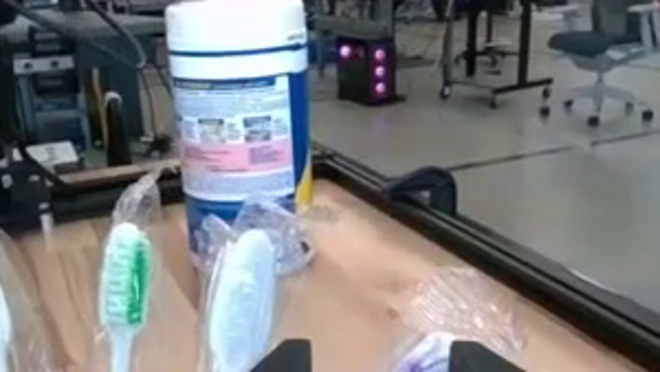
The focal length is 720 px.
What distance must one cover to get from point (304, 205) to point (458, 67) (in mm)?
5366

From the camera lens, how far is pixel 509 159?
400.2 centimetres

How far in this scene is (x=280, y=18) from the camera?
1.748ft

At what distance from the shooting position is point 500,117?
486.5 cm

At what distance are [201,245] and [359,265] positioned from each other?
0.133 meters

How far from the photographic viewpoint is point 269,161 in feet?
1.791

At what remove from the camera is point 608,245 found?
2867mm

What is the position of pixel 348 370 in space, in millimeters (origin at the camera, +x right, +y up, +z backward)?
(12, -117, -446)

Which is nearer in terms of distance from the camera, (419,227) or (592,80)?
(419,227)

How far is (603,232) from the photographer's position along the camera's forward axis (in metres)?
3.016

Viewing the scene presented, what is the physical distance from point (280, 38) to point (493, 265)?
244mm

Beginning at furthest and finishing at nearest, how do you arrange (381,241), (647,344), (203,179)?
1. (381,241)
2. (203,179)
3. (647,344)

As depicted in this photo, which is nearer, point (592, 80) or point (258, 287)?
point (258, 287)

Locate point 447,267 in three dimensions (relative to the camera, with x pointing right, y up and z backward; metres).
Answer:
(0.097, -0.068, -0.594)

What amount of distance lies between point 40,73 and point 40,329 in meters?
0.196

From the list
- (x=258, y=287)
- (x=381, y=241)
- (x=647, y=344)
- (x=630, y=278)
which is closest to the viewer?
(x=258, y=287)

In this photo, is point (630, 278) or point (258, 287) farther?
point (630, 278)

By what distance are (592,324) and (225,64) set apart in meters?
0.312

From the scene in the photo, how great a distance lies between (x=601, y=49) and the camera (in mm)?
4617

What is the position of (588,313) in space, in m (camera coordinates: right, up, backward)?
(0.175, -0.087, -0.485)

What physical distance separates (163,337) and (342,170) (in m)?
0.365

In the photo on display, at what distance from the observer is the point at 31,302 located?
0.546 metres

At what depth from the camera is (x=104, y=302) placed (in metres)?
0.193
